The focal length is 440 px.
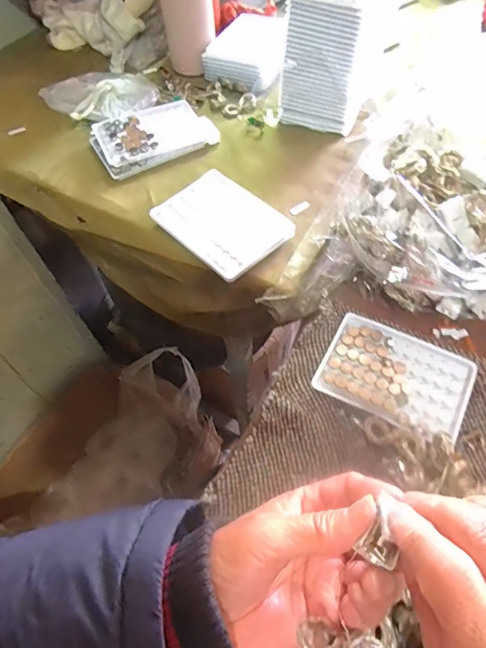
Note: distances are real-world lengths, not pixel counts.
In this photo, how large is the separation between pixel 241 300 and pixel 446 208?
21.7 cm

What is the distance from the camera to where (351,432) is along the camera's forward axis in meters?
0.385

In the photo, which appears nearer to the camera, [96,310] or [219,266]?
[219,266]

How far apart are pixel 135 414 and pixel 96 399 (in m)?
0.116

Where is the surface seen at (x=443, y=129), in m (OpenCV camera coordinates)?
(0.255, -0.247, 0.558)

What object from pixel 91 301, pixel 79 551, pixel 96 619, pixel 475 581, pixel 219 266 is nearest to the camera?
pixel 475 581

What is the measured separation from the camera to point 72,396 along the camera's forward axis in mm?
964

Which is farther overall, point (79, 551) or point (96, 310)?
point (96, 310)

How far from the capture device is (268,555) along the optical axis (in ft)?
0.672

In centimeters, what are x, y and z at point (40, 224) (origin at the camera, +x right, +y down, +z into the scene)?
(-45.6, -22.4, 98.5)

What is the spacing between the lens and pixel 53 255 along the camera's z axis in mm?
1075

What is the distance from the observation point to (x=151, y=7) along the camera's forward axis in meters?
0.685

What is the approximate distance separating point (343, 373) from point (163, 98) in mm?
481

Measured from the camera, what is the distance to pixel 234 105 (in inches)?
24.10

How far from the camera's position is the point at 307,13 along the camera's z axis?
1.614 ft

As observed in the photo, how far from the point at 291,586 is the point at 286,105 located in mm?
551

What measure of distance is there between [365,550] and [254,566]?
5.1cm

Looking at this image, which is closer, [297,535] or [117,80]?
[297,535]

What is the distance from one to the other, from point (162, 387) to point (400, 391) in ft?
1.838

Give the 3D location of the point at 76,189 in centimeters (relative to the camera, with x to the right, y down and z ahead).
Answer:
(-20.6, -16.6, 54.2)

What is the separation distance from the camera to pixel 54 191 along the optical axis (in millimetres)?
555

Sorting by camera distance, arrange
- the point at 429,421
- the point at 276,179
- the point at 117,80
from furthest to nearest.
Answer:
the point at 117,80, the point at 276,179, the point at 429,421

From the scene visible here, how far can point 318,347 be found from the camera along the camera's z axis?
43.3cm
